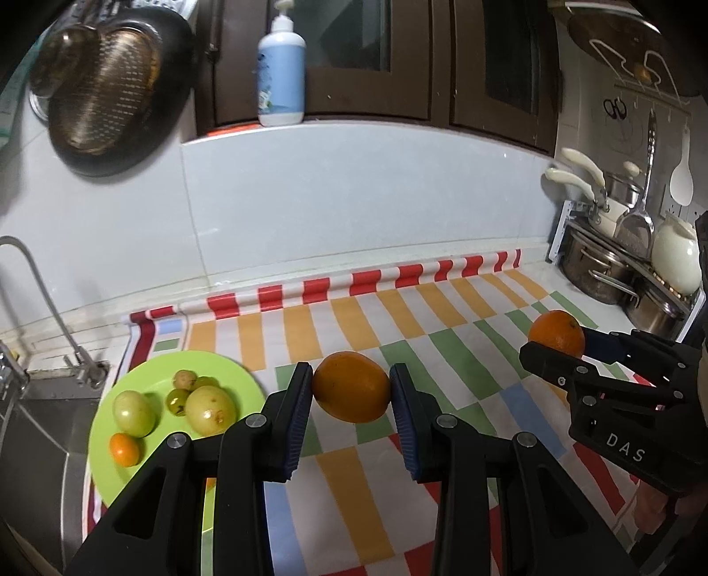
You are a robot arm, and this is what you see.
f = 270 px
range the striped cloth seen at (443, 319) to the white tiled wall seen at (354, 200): 20.4 cm
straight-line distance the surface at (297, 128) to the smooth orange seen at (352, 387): 29.9 cm
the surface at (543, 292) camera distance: 41.0 cm
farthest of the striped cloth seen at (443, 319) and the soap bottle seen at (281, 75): the striped cloth
